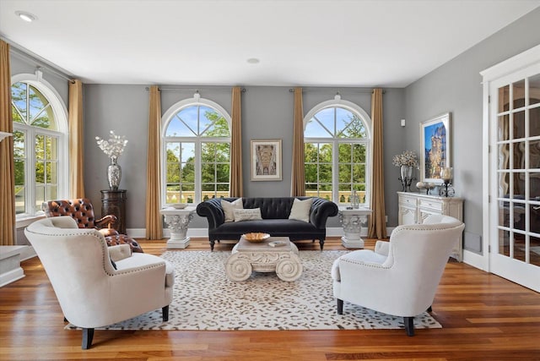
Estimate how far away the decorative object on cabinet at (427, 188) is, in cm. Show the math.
Opposite edges: (418, 181), (431, 189)
Physical size ≈ 27.3 cm
Apparent size = sqrt((431 - 418)^2 + (189 - 181)^2) = 15 px
Focal length ≈ 310 px
Depth = focal length * physical size / apparent size = 310 * 27.3 / 15 = 564.2 cm
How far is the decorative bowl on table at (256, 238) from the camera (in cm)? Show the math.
Opposite edges: (242, 236), (270, 236)
Physical size ≈ 37.6 cm
Apparent size = 270 - 242 = 28 px
Depth = focal length * physical size / apparent size = 310 * 37.6 / 28 = 416.3 cm
